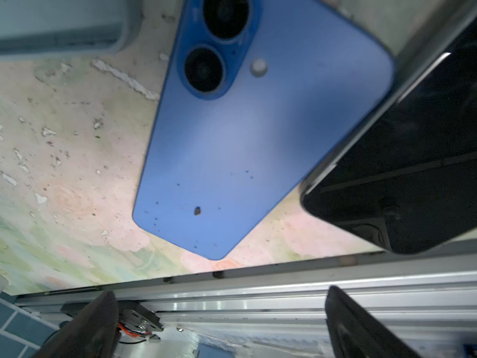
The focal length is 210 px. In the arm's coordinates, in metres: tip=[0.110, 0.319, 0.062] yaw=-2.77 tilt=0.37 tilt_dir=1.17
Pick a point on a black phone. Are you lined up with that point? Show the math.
Black phone: pixel (435, 159)
Going straight down, the gripper lands at: (234, 219)
Error right in the image: about 0.073 m
Error up in the image: about 0.052 m
Image right, in the arm's axes = (cos(yaw), sin(yaw)) = (cos(-2.77), sin(-2.77)) = (-0.932, -0.363)
Image up, in the arm's axes = (-sin(yaw), cos(yaw)) = (0.363, -0.932)
Move = error right * image right + error up * image up = 0.073 * (-0.932, -0.363) + 0.052 * (0.363, -0.932) = (-0.049, -0.075) m
Goal = tip + move = (0.110, 0.319) + (-0.049, -0.075) = (0.061, 0.244) m
Length of the move = sqrt((-0.049)^2 + (-0.075)^2) = 0.090 m
Lined up (within 0.02 m)? 0.090 >= 0.02, so no
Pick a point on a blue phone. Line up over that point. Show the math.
Blue phone: pixel (254, 126)
Going straight down, the gripper lands at: (234, 219)
Error right in the image: about 0.005 m
Error up in the image: about 0.056 m
Image right, in the arm's axes = (cos(yaw), sin(yaw)) = (cos(-2.77), sin(-2.77)) = (-0.932, -0.363)
Image up, in the arm's axes = (-sin(yaw), cos(yaw)) = (0.363, -0.932)
Move = error right * image right + error up * image up = 0.005 * (-0.932, -0.363) + 0.056 * (0.363, -0.932) = (0.016, -0.054) m
Goal = tip + move = (0.110, 0.319) + (0.016, -0.054) = (0.126, 0.265) m
Length of the move = sqrt(0.016^2 + (-0.054)^2) = 0.056 m
Lined up already (within 0.02 m)? 0.056 >= 0.02, so no
